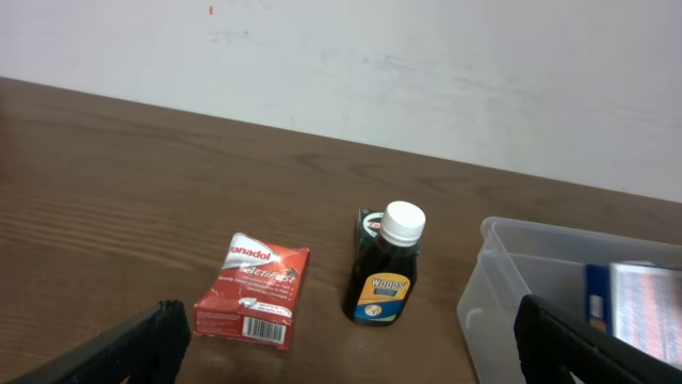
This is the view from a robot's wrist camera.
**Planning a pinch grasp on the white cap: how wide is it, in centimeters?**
My estimate is 2.9 cm.

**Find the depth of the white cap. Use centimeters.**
The depth is 24.5 cm.

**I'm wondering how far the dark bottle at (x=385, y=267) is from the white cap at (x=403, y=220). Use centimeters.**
Around 4.0 cm.

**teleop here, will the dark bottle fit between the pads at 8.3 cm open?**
yes

